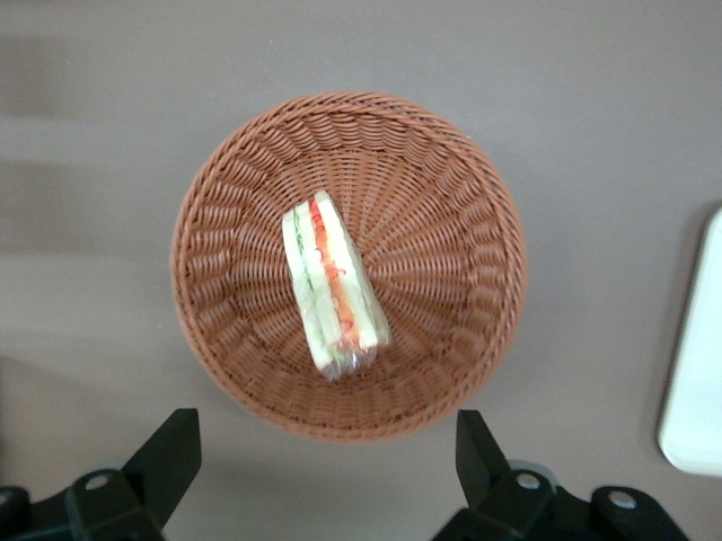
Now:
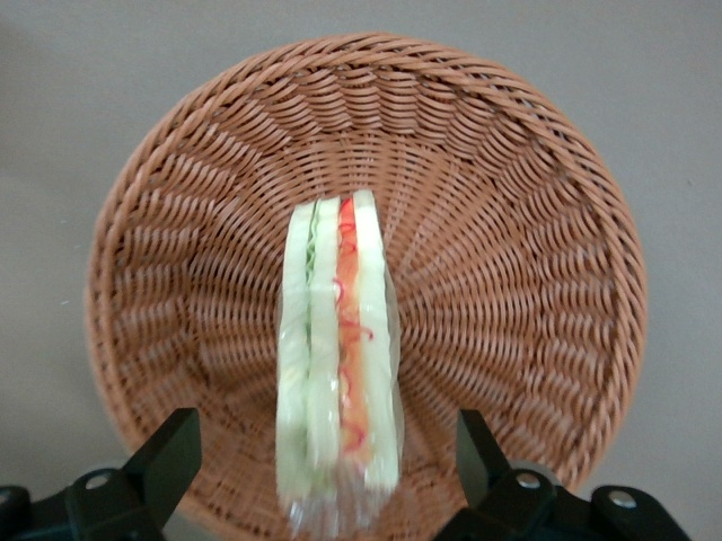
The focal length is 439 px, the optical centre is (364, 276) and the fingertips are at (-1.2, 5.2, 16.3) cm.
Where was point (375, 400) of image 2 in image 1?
[353, 303]
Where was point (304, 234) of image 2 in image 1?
[292, 230]
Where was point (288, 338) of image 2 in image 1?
[298, 288]
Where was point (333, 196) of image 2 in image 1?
[303, 201]
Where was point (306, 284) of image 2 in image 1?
[301, 257]
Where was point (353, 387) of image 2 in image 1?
[340, 301]
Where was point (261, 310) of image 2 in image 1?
[283, 288]
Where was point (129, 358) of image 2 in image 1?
[213, 341]
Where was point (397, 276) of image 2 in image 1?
[360, 238]
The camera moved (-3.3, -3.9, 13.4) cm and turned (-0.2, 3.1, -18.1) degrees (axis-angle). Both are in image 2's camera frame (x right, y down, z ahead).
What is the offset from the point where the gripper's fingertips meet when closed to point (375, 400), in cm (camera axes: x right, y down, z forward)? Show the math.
Match in image 1: (353, 303)
Lens distortion: small
Corrected for the turn = (353, 303) rotated by (0.2, -3.1, 18.1) degrees = (322, 293)
Shift in y = 293 - 400 = -107 px
Pixels from centre = 293 - 276 = 17 px
Depth = (focal length * move down - pixels from centre * move ahead) / shift = (439 * (-3.9) - 17 * 13.4) / (-107) = (-1712.1 - 227.8) / (-107) = -1939.9 / (-107) = 18.1 cm
Right of the camera = (x - centre x) * depth / focal length = (375 - 364) * 18.1 / 439 = 0.5 cm
Down from the camera = (y - centre y) * depth / focal length = (400 - 276) * 18.1 / 439 = 5.1 cm
Offset = (right, down, depth) - fingertips = (0.5, 5.1, 18.1) - (-1.2, 5.2, 16.3) = (1.7, -0.1, 1.8) cm
Between the fingers? no
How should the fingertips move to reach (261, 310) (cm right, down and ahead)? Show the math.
Match in image 1: (283, 288)
Lens distortion: small
Corrected for the turn = (283, 288) rotated by (0.2, -3.1, 18.1) degrees = (259, 257)
Shift in y = 257 - 310 = -53 px
Pixels from centre = 257 - 276 = -19 px
Depth = (focal length * move down - pixels from centre * move ahead) / shift = (439 * (-3.9) - (-19) * 13.4) / (-53) = (-1712.1 - (-254.6)) / (-53) = -1457.5 / (-53) = 27.5 cm
Right of the camera = (x - centre x) * depth / focal length = (261 - 364) * 27.5 / 439 = -6.5 cm
Down from the camera = (y - centre y) * depth / focal length = (310 - 276) * 27.5 / 439 = 2.1 cm
Offset = (right, down, depth) - fingertips = (-6.5, 2.1, 27.5) - (-1.2, 5.2, 16.3) = (-5.3, -3.1, 11.2) cm
Between the fingers? no
